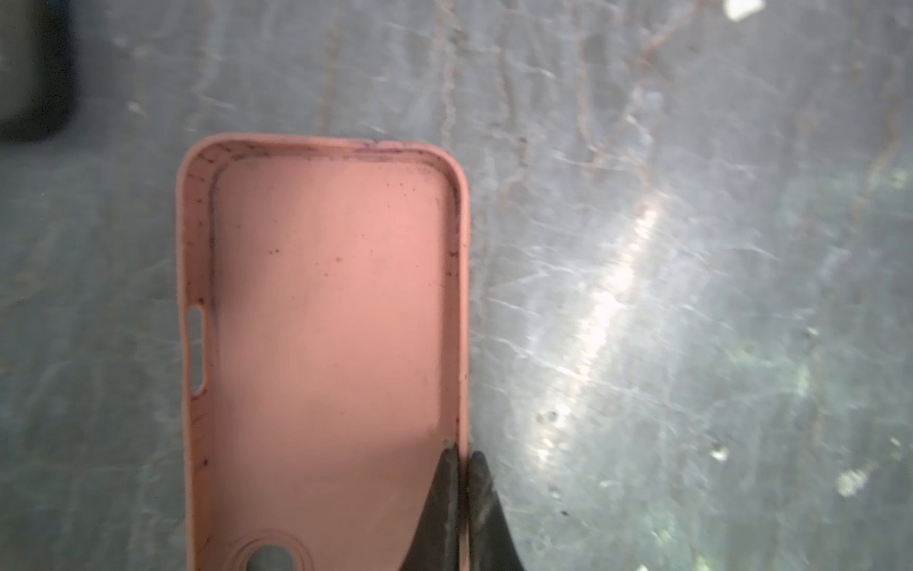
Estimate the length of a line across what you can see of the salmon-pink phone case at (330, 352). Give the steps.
Physical size ≈ 8.1 cm
Opposite edges: (184, 352), (467, 352)
Size in pixels = 467 − 184 = 283 px
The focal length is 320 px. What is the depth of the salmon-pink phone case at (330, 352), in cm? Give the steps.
Distance = focal length × physical size / size in pixels = 320 × 8.1 / 283 = 9.2 cm
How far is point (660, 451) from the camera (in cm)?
10.6
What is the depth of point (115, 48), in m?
0.09
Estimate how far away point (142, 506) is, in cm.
9.3
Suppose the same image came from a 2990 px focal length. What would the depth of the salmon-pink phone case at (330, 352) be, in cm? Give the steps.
Distance = focal length × physical size / size in pixels = 2990 × 8.1 / 283 = 85.6 cm
